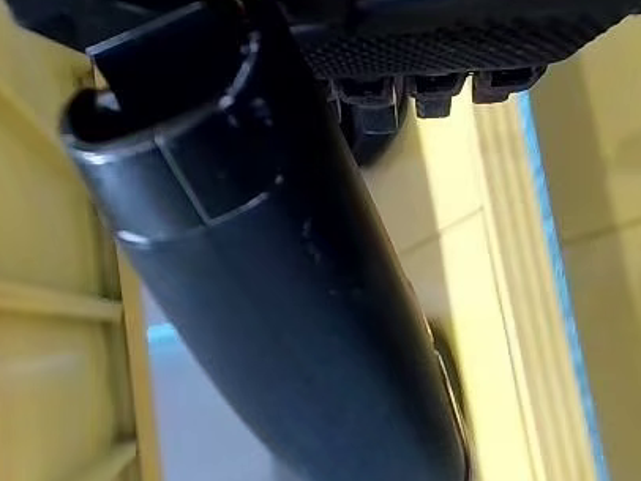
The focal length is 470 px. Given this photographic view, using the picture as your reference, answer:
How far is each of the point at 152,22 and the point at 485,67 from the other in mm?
54

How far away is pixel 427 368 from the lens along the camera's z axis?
8.1cm

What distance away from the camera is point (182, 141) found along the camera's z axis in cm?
5.3

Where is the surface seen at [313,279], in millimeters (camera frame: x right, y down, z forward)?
(-1, 5, 61)

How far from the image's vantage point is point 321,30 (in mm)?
68

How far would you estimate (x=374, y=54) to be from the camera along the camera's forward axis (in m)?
0.078

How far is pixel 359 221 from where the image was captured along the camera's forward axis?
66 mm

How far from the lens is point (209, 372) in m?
0.074

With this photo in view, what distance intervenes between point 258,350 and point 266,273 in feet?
0.042

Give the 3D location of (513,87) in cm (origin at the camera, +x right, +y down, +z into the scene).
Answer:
(4.6, -3.6, 10.8)

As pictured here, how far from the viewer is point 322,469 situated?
0.265ft

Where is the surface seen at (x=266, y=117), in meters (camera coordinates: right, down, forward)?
(-0.006, -0.014, 0.055)

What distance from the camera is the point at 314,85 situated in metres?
0.062

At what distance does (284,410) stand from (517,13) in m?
0.066

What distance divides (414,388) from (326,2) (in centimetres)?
5.9

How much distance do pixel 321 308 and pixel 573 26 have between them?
53 mm

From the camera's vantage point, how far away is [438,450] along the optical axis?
8.6cm
